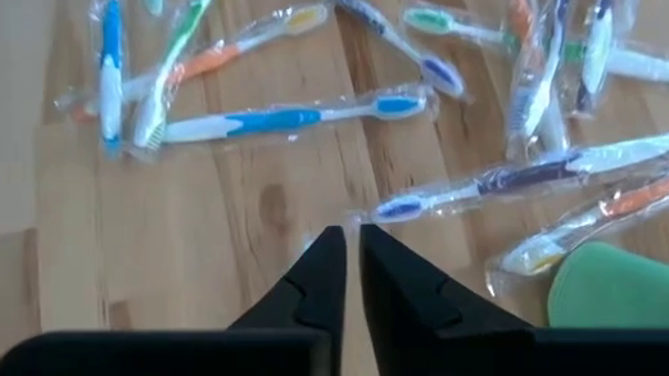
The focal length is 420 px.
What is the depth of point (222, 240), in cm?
25.1
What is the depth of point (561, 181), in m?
0.238
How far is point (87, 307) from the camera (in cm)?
24.7
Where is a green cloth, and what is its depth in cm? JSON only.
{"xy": [619, 290], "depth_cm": 21.7}
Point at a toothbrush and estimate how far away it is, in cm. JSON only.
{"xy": [393, 105], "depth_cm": 25.1}
